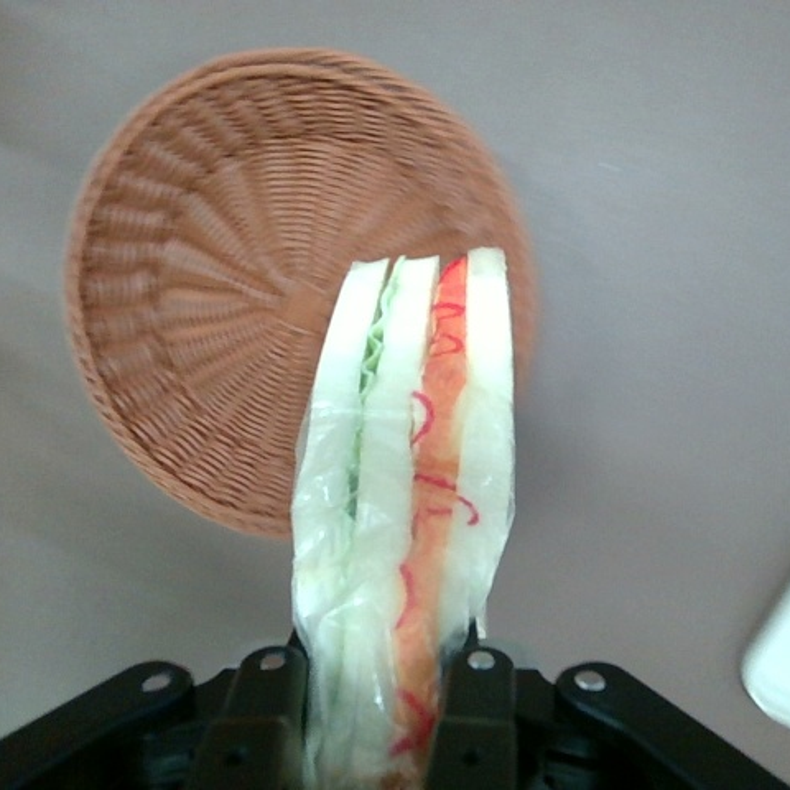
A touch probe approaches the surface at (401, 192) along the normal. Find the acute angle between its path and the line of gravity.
2 deg
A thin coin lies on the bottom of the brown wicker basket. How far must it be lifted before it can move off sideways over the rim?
4.6 centimetres
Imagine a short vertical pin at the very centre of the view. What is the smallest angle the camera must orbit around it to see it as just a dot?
14 deg
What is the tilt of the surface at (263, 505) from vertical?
34 deg
